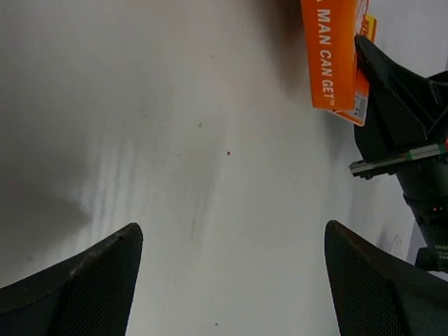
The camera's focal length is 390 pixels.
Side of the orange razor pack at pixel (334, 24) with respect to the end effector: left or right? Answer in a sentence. From the hand's current position, the orange razor pack at pixel (334, 24) is to the right.
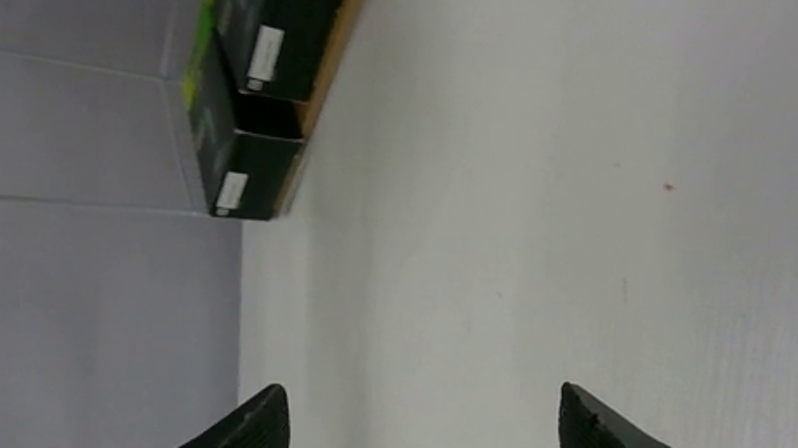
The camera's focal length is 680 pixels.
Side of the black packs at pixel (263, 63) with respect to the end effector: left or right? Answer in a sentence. From the hand's current position, the black packs at pixel (263, 63) is to the left.
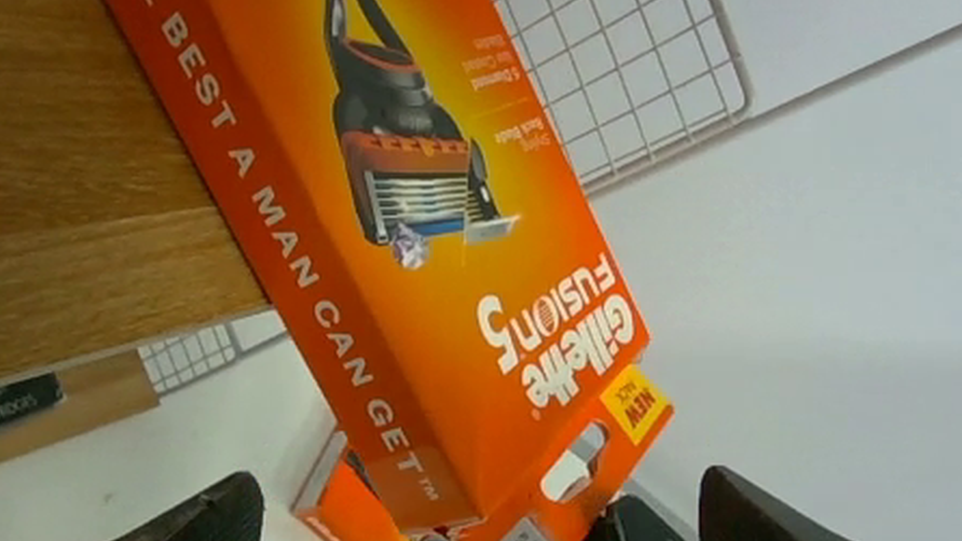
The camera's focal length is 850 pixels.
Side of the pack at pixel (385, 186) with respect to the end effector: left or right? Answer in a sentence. From the hand's current position, the pack at pixel (385, 186) is to the left.
